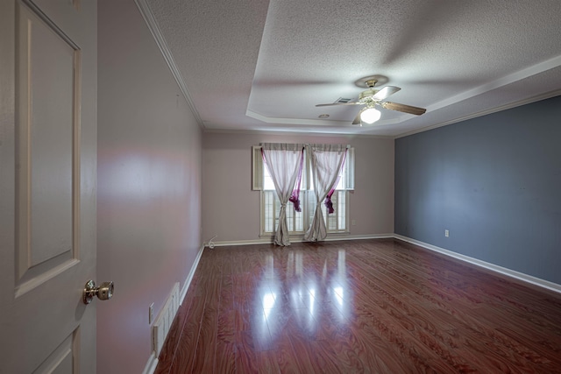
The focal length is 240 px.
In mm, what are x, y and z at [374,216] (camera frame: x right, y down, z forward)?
(2089, 661, 5328)

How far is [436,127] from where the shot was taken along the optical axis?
4305 mm

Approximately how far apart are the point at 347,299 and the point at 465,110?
314cm

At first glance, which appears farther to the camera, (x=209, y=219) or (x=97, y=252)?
(x=209, y=219)

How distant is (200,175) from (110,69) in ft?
10.4

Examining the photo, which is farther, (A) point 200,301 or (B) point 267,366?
(A) point 200,301

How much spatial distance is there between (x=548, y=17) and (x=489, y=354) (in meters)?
2.40

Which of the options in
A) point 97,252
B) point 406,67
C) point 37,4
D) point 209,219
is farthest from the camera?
point 209,219

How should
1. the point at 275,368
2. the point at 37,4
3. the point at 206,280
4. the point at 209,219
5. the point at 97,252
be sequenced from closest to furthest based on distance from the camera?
1. the point at 37,4
2. the point at 97,252
3. the point at 275,368
4. the point at 206,280
5. the point at 209,219

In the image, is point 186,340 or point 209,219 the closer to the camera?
point 186,340

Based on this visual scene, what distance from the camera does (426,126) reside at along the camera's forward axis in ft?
14.5

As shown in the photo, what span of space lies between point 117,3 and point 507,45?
278 cm

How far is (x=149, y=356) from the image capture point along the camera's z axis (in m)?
1.53

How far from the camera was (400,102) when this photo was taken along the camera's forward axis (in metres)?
3.40

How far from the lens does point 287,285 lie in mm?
2867

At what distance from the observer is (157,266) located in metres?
1.67

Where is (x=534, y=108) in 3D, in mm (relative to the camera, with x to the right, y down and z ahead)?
(3124, -971, 2959)

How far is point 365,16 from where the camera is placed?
164 cm

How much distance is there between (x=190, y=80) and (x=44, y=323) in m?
2.26

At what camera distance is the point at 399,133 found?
5.04 m

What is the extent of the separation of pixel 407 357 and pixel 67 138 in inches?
88.1

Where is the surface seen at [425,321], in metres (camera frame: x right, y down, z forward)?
(1.28, 1.19, 2.12)

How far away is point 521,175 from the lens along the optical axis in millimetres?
3104
